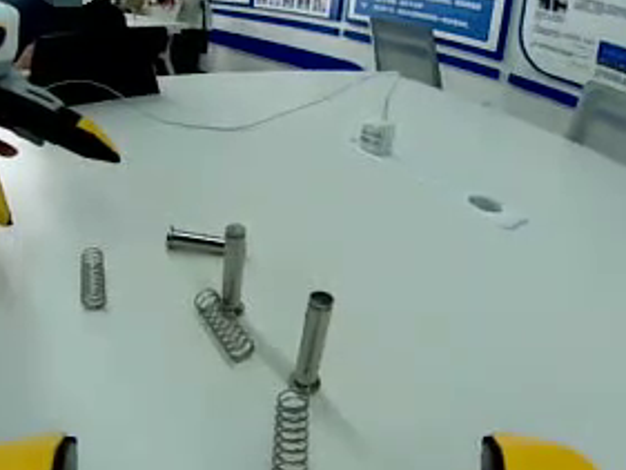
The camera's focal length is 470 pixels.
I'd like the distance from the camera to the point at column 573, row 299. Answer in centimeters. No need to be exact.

The depth is 34 centimeters.

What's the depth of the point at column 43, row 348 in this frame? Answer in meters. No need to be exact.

Roughly 0.22 meters.

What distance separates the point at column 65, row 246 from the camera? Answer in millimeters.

It's about 314 millimeters away.

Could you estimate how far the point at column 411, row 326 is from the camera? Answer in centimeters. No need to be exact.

Around 29 centimeters.

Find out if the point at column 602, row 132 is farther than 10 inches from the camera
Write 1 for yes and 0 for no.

1

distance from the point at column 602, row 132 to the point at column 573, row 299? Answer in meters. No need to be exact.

Somewhere around 0.73 meters.

